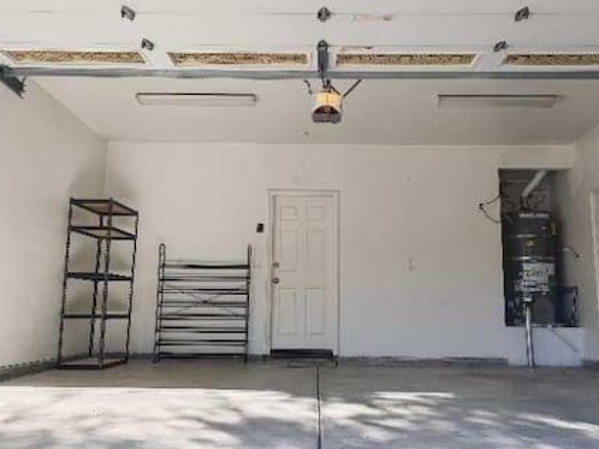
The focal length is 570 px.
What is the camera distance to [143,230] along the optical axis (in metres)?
7.33

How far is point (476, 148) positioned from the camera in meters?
7.44

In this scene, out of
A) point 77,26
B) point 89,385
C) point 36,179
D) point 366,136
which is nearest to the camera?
point 77,26

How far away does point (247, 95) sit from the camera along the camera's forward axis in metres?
5.70

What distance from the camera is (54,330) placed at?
6.00 meters

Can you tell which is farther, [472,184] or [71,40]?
[472,184]

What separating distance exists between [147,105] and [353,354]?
380cm

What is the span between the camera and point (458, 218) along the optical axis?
7351mm

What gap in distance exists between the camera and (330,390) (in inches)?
179

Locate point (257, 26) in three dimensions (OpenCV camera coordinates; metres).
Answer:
(-0.28, -1.29, 3.67)

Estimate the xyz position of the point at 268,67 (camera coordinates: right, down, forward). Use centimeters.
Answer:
(-24, -122, 437)

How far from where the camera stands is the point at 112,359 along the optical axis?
22.2 ft

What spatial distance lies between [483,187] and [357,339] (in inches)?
99.4

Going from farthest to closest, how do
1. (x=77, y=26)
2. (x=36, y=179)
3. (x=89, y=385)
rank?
1. (x=36, y=179)
2. (x=89, y=385)
3. (x=77, y=26)

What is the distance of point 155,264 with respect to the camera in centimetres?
729

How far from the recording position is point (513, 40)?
150 inches

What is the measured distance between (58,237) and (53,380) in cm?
163

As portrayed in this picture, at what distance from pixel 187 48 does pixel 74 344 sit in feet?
13.1

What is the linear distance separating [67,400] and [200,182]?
3.92m

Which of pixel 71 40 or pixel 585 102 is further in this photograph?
pixel 585 102

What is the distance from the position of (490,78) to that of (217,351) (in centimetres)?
458

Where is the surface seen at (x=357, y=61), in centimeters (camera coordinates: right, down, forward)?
(44, -122, 424)

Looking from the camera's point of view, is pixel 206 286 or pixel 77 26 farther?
pixel 206 286
